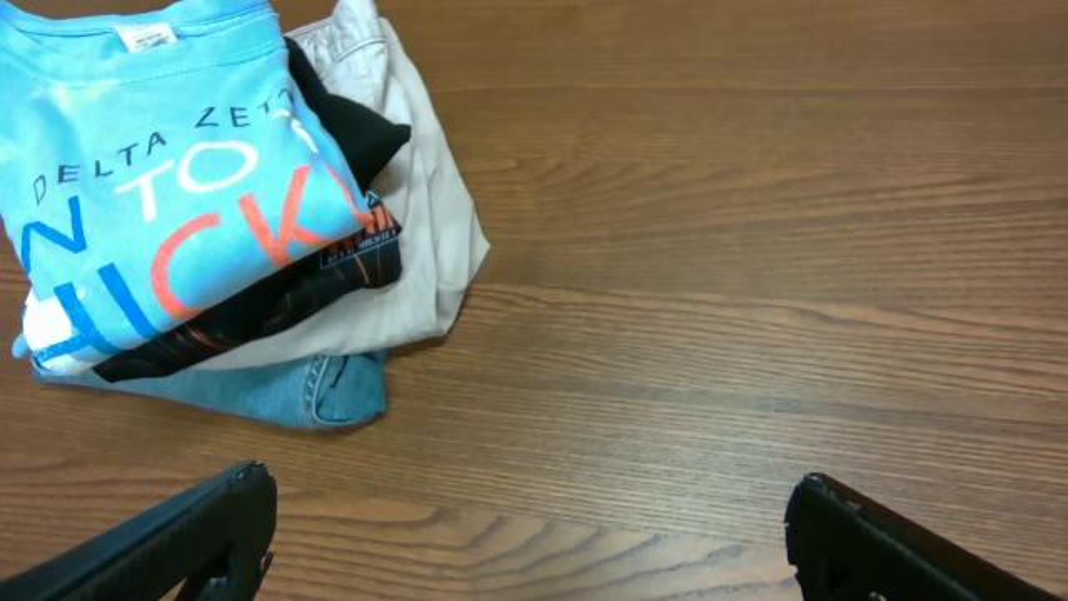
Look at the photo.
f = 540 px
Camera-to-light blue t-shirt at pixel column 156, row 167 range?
264 mm.
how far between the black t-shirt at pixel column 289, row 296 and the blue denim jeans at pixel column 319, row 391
65 mm.
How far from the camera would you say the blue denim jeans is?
342 mm.
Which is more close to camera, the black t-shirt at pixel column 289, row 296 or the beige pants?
The black t-shirt.
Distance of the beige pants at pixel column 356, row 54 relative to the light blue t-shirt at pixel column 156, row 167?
179 mm.
